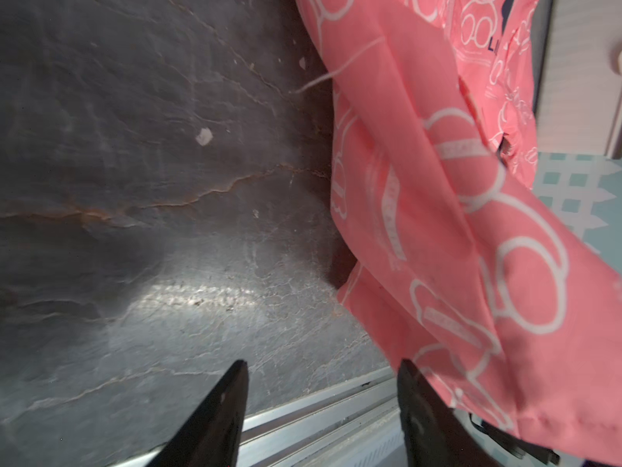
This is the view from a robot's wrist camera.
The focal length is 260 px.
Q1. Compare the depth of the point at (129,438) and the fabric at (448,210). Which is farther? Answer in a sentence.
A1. It's the point at (129,438).

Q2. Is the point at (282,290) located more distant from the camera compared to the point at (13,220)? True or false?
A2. true

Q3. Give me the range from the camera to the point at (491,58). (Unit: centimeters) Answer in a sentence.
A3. It's about 26.2 cm away.

